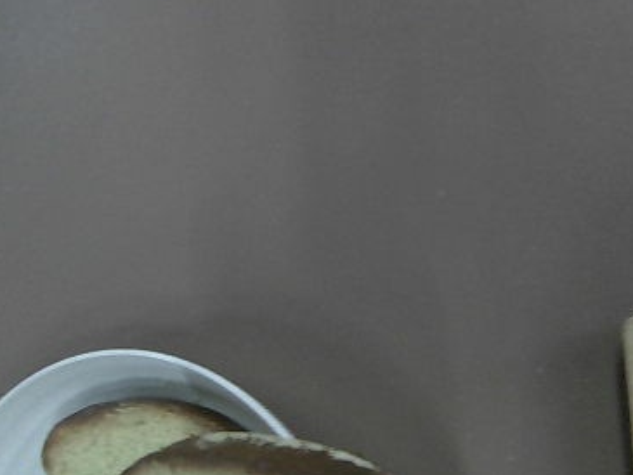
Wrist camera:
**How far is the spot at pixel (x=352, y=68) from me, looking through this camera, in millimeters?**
roughly 314 millimeters

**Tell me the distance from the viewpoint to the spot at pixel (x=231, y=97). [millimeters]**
roughly 336 millimeters

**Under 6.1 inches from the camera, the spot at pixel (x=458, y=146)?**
nope

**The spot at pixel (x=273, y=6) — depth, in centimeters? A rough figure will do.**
roughly 33 centimeters

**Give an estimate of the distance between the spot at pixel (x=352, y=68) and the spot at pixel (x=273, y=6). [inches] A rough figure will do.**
roughly 2 inches

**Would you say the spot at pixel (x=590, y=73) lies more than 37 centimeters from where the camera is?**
nope

